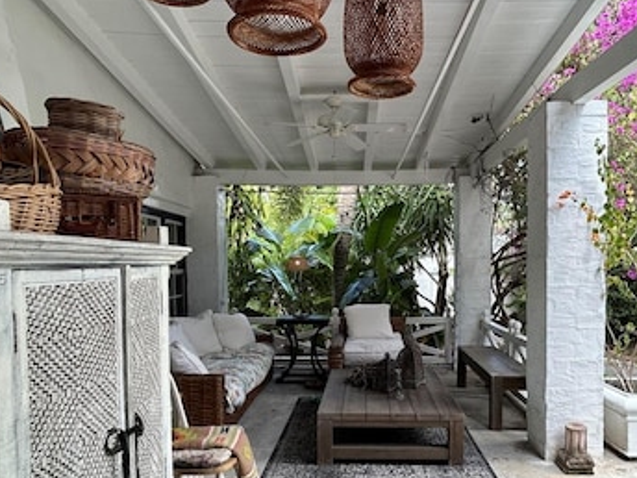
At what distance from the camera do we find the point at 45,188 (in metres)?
1.25

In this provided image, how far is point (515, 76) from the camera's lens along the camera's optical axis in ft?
12.9

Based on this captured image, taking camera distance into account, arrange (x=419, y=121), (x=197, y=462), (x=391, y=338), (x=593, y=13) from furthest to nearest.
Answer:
(x=391, y=338), (x=419, y=121), (x=593, y=13), (x=197, y=462)

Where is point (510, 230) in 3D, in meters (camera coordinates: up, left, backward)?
(0.09, -2.62, -6.66)

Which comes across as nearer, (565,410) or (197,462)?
(197,462)

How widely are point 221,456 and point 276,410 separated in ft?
8.76

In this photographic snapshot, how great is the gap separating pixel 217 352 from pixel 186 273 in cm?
137

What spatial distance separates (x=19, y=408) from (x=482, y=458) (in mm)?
3263

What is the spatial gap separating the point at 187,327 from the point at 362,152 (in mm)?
2919

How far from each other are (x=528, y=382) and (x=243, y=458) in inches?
97.0

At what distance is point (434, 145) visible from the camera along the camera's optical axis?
589cm

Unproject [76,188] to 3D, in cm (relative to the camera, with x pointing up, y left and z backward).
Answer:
(14, 68, -154)

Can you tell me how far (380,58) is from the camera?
160cm

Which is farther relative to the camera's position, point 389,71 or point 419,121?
point 419,121

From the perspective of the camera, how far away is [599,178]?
3416 millimetres

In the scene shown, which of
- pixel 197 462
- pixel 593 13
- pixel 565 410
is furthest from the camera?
pixel 565 410

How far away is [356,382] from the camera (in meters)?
4.22

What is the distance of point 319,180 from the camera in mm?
6828

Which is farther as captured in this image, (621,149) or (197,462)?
(621,149)

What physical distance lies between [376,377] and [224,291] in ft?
10.6

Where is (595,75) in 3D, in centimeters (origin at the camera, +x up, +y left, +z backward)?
(99, -170, -303)

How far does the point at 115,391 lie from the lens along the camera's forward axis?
1477 millimetres

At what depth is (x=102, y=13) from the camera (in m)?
3.19
